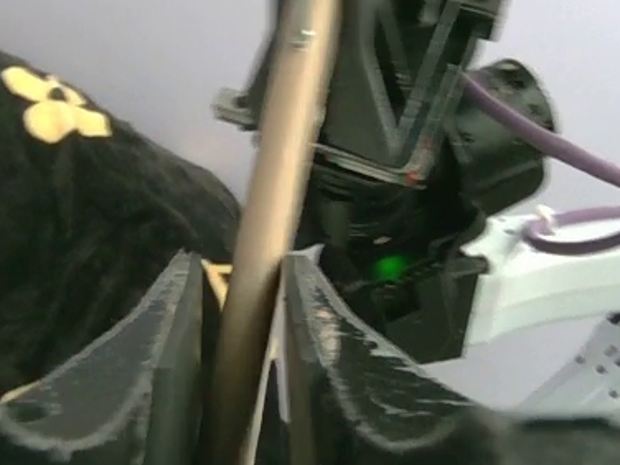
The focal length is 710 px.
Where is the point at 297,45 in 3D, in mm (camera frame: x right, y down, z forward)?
(-3, -43, 160)

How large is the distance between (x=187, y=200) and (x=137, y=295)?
1.630 ft

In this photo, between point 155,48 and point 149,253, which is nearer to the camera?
point 149,253

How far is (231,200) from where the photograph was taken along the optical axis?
741 millimetres

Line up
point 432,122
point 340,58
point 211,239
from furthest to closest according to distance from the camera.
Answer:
1. point 211,239
2. point 432,122
3. point 340,58

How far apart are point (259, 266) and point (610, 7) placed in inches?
28.60

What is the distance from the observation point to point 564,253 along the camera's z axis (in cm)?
40.2

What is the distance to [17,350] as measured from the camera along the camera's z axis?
506 millimetres

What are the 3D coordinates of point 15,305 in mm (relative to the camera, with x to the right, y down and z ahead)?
(-210, 52, 496)

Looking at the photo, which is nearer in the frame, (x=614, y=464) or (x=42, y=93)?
(x=614, y=464)

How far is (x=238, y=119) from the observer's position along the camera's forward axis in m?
0.255

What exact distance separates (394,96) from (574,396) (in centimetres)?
34.1

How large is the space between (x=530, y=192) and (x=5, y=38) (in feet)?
2.253

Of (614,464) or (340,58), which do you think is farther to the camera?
(340,58)

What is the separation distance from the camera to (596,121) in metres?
0.778

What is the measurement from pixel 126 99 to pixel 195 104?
8.4 centimetres

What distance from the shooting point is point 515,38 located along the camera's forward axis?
76.3 centimetres

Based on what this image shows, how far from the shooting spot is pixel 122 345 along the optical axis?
106mm

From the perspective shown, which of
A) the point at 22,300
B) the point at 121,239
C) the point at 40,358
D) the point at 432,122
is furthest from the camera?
the point at 121,239

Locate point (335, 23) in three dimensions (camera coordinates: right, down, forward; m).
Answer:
(0.006, -0.053, 0.178)

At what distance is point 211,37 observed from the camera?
2.599 ft

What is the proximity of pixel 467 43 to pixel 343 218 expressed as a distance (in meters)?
0.099

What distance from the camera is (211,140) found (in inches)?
32.22
